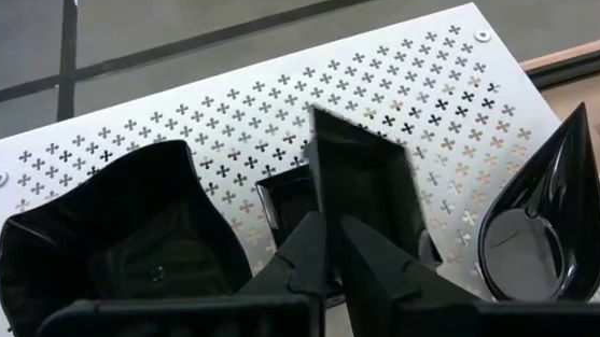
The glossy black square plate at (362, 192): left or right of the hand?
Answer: right
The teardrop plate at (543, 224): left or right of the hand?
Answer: right
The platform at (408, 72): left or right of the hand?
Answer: right
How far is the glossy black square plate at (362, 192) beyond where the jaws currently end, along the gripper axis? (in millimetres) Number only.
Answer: 40
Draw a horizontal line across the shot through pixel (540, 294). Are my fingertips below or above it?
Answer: above
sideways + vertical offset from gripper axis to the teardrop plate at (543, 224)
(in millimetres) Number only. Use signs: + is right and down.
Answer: 96, 21
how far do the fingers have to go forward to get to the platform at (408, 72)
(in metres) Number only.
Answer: 0.118
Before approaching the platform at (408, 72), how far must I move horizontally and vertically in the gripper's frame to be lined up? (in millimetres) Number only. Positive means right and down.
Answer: 52, -38
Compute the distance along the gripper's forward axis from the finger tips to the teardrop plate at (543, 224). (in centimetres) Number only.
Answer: 4.0
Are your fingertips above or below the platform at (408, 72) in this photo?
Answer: below
